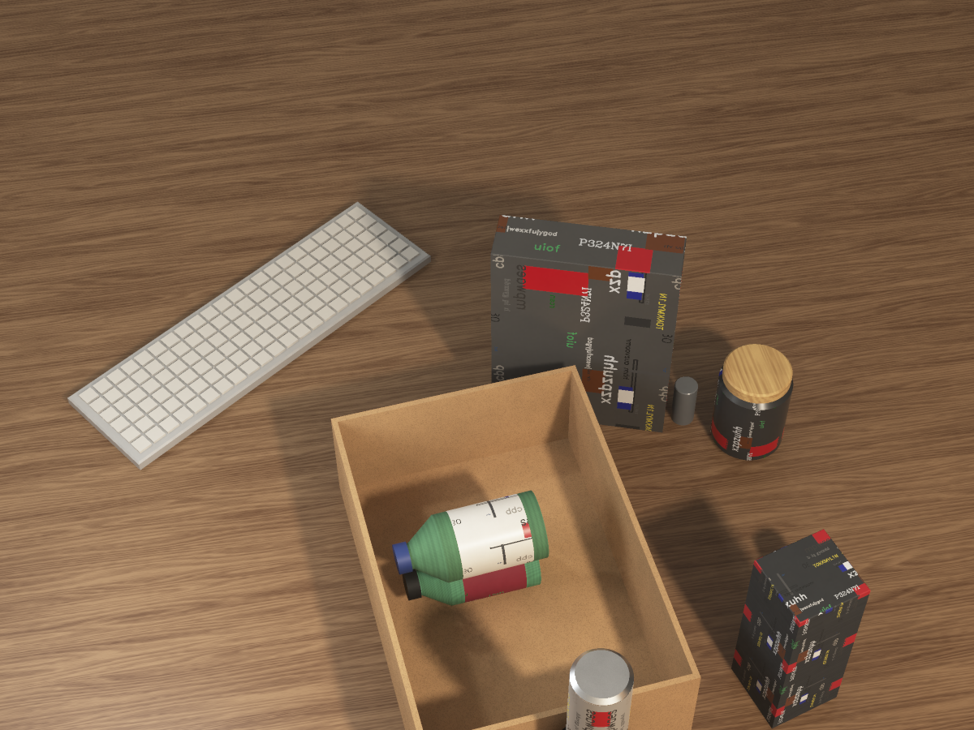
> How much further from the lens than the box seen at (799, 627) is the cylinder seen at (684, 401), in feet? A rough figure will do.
1 ft
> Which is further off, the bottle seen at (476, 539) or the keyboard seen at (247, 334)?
the keyboard
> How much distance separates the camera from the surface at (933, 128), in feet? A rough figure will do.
7 ft
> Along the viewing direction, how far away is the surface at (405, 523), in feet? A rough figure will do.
6 ft
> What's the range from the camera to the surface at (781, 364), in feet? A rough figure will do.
6 ft
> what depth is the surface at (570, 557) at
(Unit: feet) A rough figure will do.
6 ft
